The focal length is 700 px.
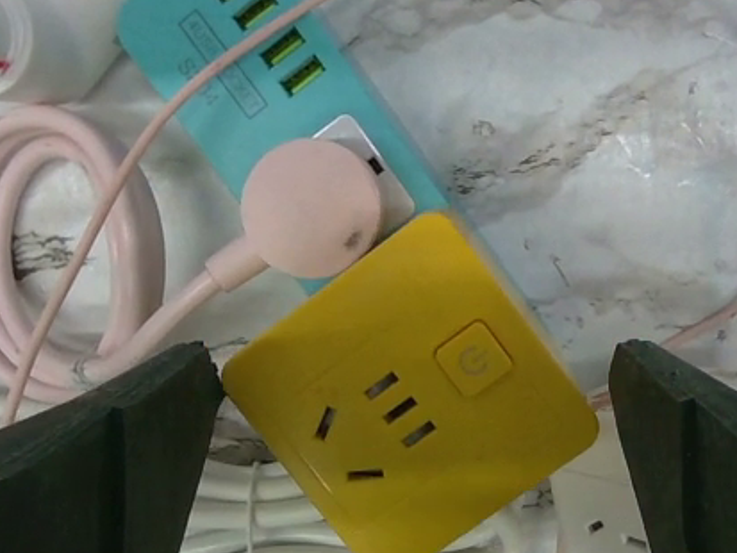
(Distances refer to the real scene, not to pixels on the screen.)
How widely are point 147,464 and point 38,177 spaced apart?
162 mm

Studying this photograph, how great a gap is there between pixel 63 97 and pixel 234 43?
0.194 feet

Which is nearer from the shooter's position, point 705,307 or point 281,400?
point 281,400

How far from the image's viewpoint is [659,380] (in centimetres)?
11.6

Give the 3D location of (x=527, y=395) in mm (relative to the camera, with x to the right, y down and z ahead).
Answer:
(32, 24, 139)

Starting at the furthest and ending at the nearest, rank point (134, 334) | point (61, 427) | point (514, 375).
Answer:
point (134, 334) → point (514, 375) → point (61, 427)

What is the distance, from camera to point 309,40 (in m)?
0.194

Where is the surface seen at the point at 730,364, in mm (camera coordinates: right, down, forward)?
(118, 29, 218)

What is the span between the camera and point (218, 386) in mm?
152

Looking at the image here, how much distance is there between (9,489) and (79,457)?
1.5cm

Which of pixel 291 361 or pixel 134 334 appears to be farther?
pixel 134 334

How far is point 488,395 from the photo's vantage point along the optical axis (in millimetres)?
140

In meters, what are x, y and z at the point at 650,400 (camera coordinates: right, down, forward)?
(0.050, 0.022, 0.121)

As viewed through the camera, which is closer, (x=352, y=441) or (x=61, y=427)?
(x=61, y=427)

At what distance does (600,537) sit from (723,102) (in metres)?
0.135

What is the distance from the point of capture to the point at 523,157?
0.219 meters

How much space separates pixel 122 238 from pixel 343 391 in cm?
9.2

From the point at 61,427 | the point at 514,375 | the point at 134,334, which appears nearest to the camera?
the point at 61,427

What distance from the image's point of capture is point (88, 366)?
0.213 m

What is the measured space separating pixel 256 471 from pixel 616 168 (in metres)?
0.145

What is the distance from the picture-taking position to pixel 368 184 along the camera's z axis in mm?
179

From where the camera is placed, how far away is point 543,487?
234 millimetres

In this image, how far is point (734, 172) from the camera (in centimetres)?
20.8
